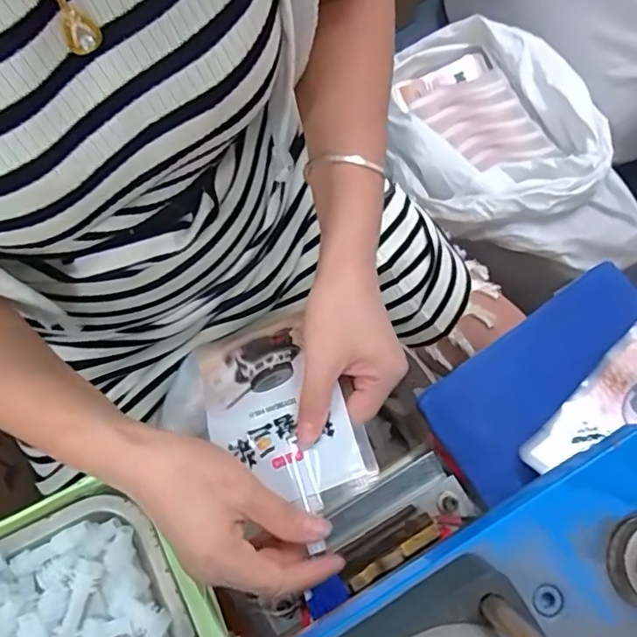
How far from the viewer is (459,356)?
59.5cm

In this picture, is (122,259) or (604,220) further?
(604,220)

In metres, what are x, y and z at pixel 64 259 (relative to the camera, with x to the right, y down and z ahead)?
(-0.185, -0.043, 0.416)

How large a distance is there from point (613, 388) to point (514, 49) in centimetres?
66.5

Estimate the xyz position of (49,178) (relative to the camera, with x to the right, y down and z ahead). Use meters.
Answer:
(-0.121, -0.063, 0.257)

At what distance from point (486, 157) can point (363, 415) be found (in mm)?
663

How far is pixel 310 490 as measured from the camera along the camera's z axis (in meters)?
0.352

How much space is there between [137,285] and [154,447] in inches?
7.15

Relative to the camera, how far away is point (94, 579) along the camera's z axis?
40.3 cm

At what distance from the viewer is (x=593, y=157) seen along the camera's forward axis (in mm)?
822

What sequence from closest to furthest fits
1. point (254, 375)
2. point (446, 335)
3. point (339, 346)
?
point (339, 346)
point (254, 375)
point (446, 335)

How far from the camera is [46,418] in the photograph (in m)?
0.325

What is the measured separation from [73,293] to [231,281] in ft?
0.446

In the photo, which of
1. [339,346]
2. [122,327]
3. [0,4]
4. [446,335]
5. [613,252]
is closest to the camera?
[0,4]

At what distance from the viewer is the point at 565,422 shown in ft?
1.392

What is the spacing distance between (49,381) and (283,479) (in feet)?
0.503

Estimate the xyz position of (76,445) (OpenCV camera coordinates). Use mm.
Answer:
(-135, 71, 318)

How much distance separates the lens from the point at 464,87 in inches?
36.72

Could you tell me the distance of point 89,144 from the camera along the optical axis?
0.260 metres

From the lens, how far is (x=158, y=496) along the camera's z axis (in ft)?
1.009

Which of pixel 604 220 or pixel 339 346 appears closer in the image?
pixel 339 346

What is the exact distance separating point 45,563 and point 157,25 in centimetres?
35.8

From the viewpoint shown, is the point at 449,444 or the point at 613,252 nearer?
the point at 449,444
